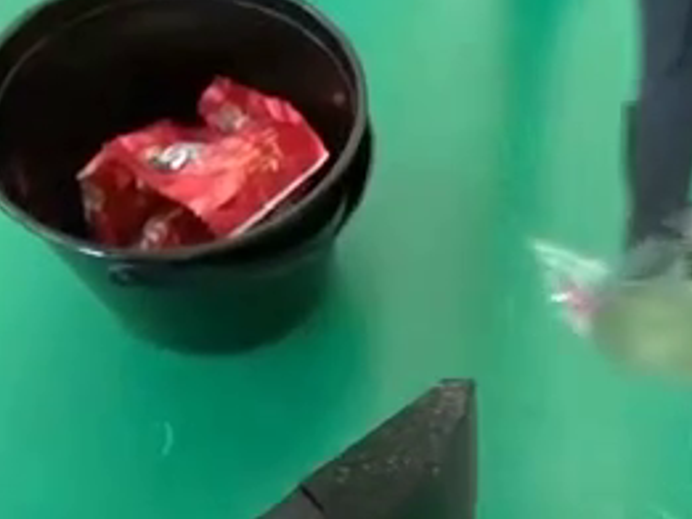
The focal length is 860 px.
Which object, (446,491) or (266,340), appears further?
(266,340)

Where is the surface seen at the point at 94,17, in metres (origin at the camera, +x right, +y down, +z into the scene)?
(-0.102, -0.102, 0.393)

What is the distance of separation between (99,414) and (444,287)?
16.6cm

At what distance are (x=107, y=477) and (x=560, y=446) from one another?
19.7 centimetres

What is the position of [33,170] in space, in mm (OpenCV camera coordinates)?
(-125, -37, 392)

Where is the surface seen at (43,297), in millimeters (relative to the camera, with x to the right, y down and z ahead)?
(-137, 18, 443)

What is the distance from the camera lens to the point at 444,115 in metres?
0.495

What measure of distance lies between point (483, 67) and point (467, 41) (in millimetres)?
23

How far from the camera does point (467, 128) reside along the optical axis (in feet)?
1.608

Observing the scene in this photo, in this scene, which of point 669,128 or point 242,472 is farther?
point 242,472

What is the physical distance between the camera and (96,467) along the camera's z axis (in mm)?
397

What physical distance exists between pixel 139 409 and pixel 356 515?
0.355m

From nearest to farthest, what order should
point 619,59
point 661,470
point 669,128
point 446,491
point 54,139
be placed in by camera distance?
point 446,491 < point 669,128 < point 661,470 < point 54,139 < point 619,59

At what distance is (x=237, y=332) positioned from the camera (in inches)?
15.71

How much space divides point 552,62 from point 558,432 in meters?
0.240

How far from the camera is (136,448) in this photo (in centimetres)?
40.1

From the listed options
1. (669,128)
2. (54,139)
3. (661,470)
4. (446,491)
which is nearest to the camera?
(446,491)

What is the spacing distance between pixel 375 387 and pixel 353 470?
0.333 metres

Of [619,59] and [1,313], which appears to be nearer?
[1,313]

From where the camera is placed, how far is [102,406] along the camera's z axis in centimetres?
41.2

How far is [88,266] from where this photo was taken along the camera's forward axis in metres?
0.333

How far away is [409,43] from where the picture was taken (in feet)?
1.723

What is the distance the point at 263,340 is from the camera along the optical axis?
1.377ft
